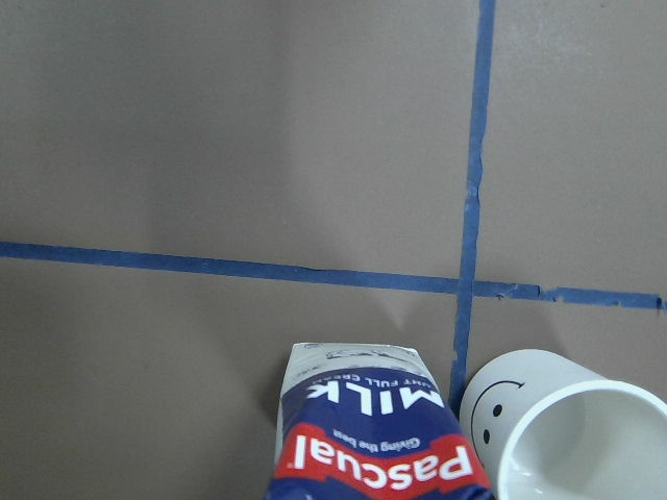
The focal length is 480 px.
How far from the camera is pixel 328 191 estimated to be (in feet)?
1.003

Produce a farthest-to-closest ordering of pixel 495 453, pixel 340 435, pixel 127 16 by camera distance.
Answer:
pixel 127 16 → pixel 495 453 → pixel 340 435

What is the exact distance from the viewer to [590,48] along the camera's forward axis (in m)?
0.306

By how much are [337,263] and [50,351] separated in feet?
0.621

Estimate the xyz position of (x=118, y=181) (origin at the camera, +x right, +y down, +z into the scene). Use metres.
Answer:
(-0.135, -0.045, 0.303)

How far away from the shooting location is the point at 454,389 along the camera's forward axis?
311 millimetres

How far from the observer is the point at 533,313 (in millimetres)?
310

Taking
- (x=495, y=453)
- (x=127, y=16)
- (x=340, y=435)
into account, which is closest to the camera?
(x=340, y=435)

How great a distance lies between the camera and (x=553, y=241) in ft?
1.013

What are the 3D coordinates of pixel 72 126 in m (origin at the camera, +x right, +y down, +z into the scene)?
(-0.163, -0.079, 0.302)

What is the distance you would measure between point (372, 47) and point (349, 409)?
0.725ft

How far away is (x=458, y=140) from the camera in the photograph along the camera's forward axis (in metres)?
0.306

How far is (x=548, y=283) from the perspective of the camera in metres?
0.310

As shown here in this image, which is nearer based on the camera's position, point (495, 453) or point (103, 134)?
point (495, 453)

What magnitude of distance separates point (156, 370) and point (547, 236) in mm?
262

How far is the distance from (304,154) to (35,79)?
0.570ft

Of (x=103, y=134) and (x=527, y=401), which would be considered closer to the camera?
(x=527, y=401)

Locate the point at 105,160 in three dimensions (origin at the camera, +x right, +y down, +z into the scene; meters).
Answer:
(-0.143, -0.058, 0.303)

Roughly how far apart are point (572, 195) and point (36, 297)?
0.345 metres

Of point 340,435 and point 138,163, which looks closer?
point 340,435

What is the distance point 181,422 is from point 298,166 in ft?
0.586

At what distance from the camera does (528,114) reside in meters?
0.306

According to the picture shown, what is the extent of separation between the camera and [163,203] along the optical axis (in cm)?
30.4
